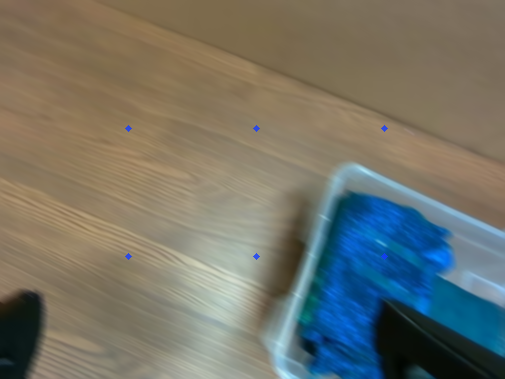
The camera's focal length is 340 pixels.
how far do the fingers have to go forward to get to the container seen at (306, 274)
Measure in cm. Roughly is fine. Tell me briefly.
Something like 25 centimetres.
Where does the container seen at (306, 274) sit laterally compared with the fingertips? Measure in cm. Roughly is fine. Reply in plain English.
Roughly 12 centimetres to the right for the container seen at (306, 274).
